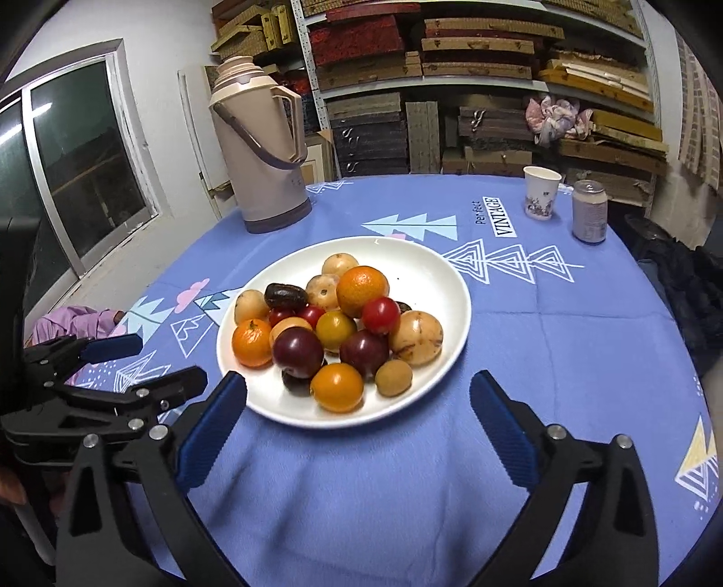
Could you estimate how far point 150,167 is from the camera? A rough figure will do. 103 centimeters, roughly.
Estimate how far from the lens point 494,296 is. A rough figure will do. I'd estimate 29 centimeters.
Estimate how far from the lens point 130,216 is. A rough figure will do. Somewhere near 106 centimeters.
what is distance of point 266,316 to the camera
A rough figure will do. Its depth is about 28 centimeters.
